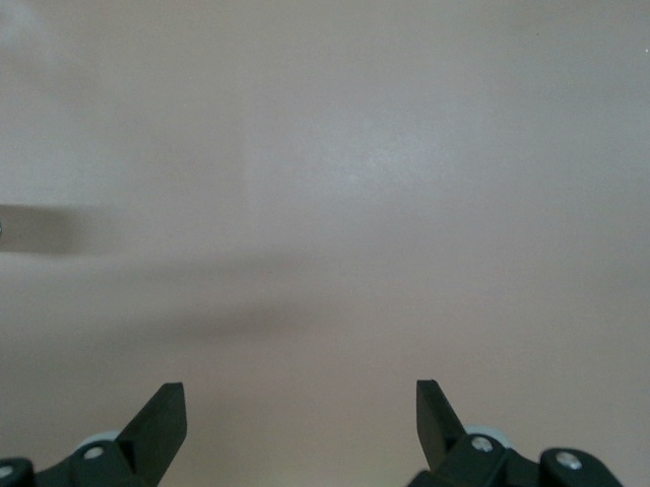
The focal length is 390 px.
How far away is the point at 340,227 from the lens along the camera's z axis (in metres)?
0.633

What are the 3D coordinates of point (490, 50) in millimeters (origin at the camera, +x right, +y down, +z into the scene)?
(253, -304, 606)

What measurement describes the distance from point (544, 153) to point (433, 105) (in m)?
0.198

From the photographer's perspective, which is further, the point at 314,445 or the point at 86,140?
the point at 314,445

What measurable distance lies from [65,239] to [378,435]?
612 mm

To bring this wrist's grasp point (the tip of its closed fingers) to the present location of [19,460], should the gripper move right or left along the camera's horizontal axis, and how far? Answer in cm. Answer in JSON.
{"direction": "left", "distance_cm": 6.8}

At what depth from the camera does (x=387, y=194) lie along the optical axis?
62.8 centimetres

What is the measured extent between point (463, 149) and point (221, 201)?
0.392 m

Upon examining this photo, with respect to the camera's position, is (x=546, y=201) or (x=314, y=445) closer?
(x=546, y=201)

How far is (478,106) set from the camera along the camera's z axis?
0.616 m

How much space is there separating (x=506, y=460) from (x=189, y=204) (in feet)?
1.959

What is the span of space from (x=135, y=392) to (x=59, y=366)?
131 millimetres

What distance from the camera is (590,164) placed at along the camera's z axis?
2.072ft

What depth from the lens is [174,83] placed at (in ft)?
1.963

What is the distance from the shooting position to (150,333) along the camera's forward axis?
0.645m

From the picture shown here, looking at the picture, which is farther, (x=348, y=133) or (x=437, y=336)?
(x=437, y=336)

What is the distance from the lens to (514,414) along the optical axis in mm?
681

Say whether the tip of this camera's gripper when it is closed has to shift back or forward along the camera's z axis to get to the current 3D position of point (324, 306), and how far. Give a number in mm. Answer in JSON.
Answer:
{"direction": "forward", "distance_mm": 484}

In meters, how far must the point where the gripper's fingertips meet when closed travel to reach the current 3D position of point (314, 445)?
0.589

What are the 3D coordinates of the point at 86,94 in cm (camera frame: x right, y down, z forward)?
(-36.9, -23.0, 59.6)

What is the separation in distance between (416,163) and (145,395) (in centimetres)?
59.0

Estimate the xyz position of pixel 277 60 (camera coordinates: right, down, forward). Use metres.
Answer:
(-0.076, -0.283, 0.599)

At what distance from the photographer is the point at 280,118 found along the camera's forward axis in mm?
610

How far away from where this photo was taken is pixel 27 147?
23.67 inches

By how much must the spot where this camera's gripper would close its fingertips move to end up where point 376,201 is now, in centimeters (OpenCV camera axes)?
(8.8, -13.0, 46.5)
